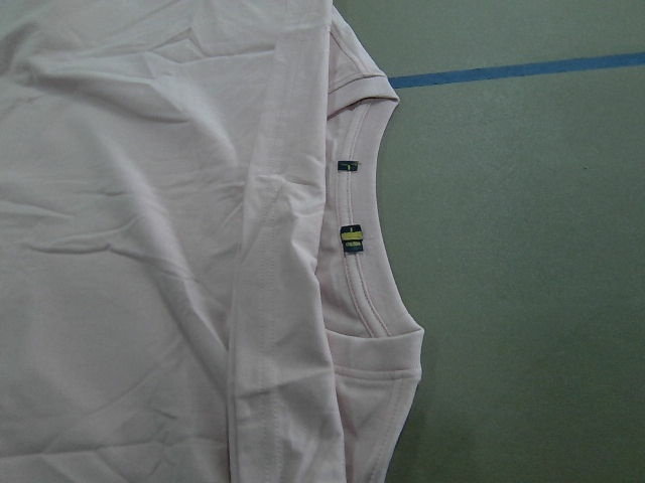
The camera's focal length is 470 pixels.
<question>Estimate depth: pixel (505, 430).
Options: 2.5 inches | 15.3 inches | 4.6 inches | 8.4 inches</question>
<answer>8.4 inches</answer>
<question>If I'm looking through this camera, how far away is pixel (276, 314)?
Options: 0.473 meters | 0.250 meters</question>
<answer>0.250 meters</answer>
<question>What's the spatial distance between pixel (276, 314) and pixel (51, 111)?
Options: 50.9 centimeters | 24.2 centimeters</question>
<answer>24.2 centimeters</answer>
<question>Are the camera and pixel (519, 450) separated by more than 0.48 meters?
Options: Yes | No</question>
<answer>No</answer>
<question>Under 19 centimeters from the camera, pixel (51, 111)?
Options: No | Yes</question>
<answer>No</answer>
